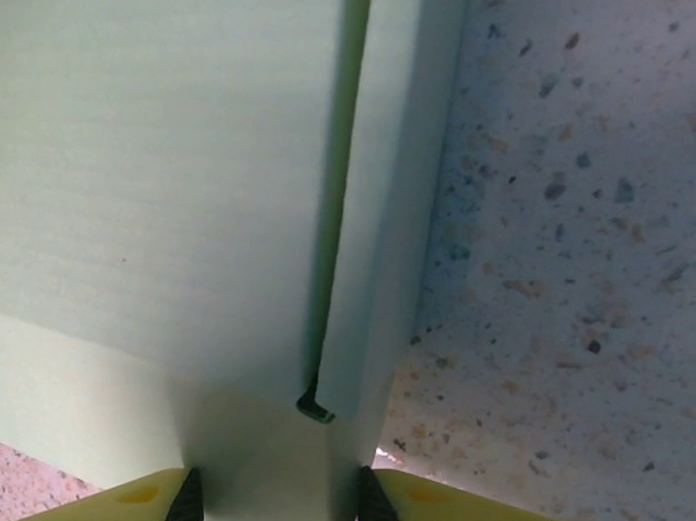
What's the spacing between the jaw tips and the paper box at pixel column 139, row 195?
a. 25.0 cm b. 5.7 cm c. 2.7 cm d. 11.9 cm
b
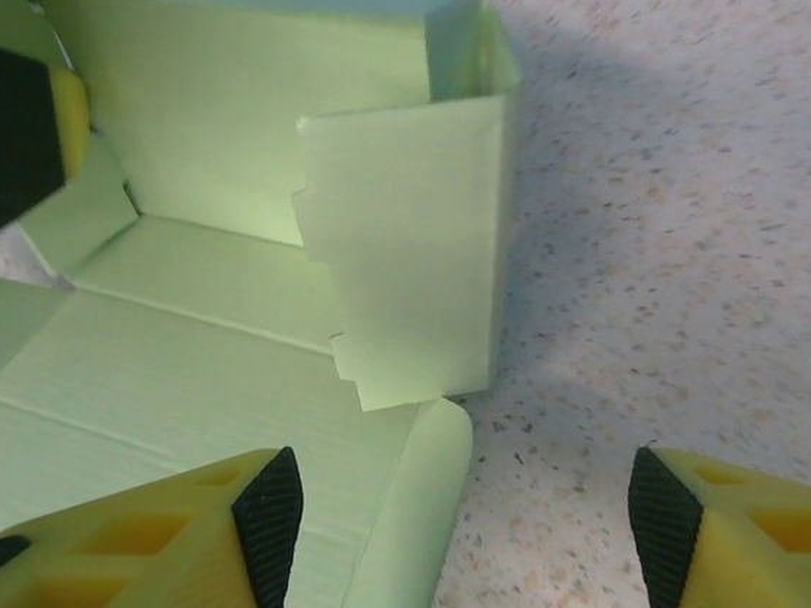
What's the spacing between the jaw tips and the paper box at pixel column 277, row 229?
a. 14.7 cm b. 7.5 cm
a
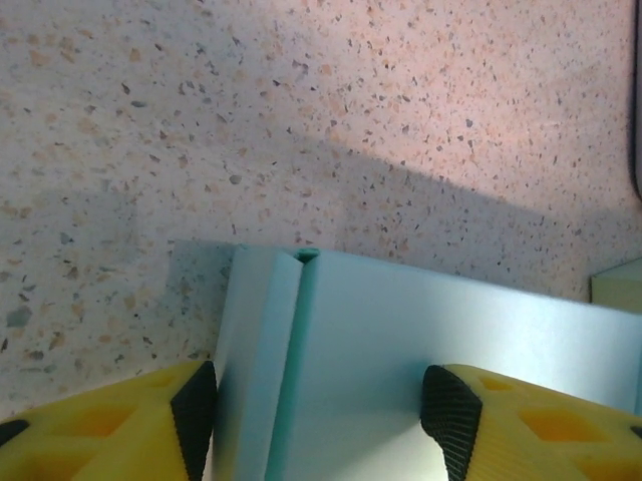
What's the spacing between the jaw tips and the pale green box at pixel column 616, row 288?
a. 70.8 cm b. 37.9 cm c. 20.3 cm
c
